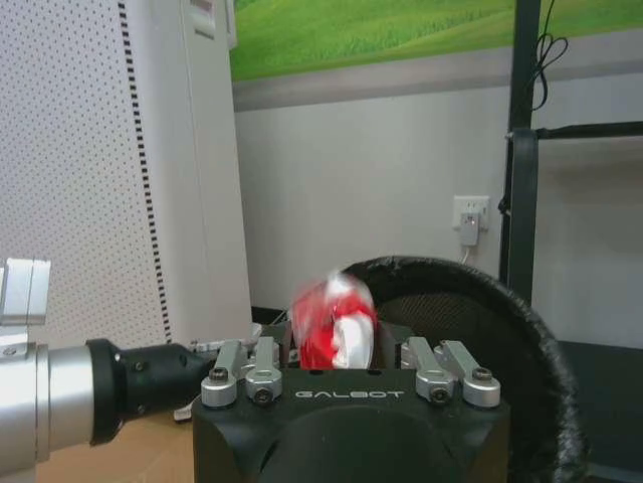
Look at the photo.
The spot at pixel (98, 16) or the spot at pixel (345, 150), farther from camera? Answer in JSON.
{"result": "spot at pixel (345, 150)"}
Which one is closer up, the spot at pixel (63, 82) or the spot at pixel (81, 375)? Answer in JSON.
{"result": "spot at pixel (81, 375)"}
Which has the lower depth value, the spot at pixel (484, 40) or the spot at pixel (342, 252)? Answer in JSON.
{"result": "spot at pixel (484, 40)"}
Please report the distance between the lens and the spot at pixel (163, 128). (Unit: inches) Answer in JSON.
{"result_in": 27.5}
